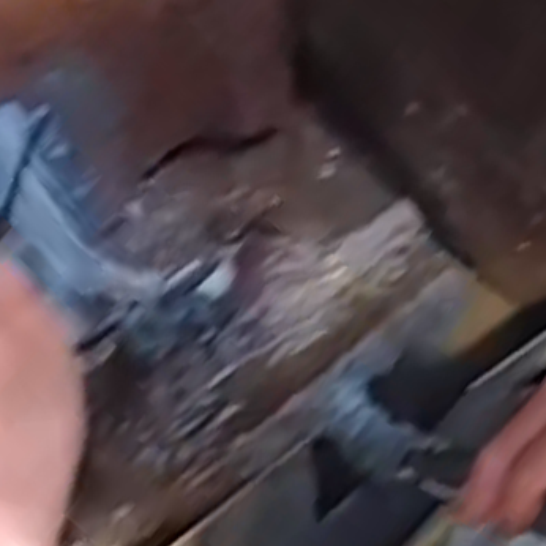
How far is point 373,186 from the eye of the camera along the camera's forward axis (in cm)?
74.5

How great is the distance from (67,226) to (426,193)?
203 mm

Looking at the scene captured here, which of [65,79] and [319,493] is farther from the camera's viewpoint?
[65,79]

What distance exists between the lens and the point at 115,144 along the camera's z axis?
2.252ft

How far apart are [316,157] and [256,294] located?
29.6 cm

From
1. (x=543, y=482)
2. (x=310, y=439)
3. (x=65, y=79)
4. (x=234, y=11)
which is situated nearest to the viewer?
(x=543, y=482)

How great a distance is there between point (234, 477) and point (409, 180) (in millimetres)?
289

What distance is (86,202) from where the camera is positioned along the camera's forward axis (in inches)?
26.37

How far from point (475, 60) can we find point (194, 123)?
20.3cm

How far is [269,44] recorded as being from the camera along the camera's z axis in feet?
2.34

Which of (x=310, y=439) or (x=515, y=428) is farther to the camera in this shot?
(x=310, y=439)

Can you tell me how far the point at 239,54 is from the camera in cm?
71.7

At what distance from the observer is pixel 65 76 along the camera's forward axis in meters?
0.61

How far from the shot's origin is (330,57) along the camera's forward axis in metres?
0.69

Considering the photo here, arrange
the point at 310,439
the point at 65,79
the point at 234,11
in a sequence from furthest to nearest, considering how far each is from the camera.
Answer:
the point at 234,11, the point at 65,79, the point at 310,439

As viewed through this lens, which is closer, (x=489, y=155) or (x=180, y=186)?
(x=489, y=155)

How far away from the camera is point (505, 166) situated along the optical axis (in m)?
0.62

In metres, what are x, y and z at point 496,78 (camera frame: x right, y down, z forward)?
(0.111, -0.097, 0.595)

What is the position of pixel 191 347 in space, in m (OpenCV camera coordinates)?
(-0.031, 0.028, 0.472)

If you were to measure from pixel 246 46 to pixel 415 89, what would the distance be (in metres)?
0.12

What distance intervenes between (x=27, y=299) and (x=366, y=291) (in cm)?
16.9

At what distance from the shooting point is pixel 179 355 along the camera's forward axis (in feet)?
1.54

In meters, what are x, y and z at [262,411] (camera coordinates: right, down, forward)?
(-0.004, 0.052, 0.469)
